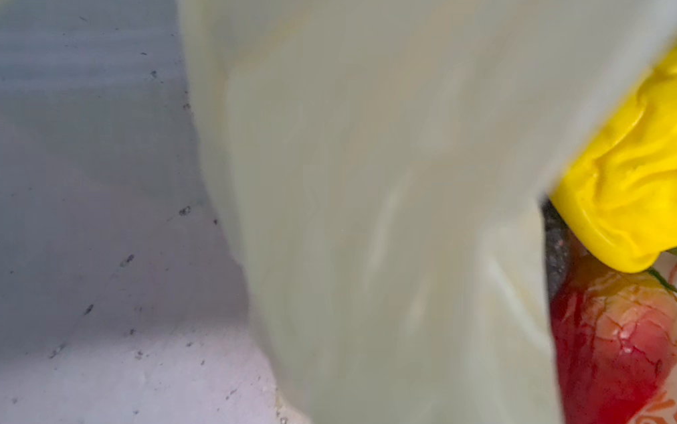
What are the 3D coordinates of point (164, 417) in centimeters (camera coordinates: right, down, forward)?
(-5.3, 6.1, 17.1)

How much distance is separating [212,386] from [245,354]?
0.014m

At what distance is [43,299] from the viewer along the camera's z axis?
16.8 centimetres

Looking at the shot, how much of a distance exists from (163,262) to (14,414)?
0.181ft

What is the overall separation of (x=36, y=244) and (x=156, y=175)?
0.038m

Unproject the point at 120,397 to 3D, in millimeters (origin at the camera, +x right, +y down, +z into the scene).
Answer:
(-66, 54, 170)

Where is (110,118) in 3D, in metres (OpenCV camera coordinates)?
(-0.073, -0.030, 0.169)

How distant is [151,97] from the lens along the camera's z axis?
0.559 ft

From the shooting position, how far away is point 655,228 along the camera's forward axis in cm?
10.3

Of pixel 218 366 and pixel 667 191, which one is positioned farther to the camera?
pixel 218 366

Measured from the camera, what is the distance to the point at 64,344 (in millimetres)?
168

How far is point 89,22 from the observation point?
168 millimetres

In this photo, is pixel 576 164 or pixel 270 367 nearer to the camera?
pixel 576 164

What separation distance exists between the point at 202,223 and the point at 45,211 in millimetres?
45

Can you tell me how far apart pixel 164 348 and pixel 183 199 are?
0.046 metres

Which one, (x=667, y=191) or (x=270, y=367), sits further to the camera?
(x=270, y=367)

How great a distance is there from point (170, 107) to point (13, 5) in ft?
0.177

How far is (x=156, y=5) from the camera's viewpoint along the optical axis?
0.170m

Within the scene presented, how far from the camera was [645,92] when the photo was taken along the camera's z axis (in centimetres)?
9.9

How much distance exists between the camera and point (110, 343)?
170 mm

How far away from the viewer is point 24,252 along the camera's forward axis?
0.548 ft
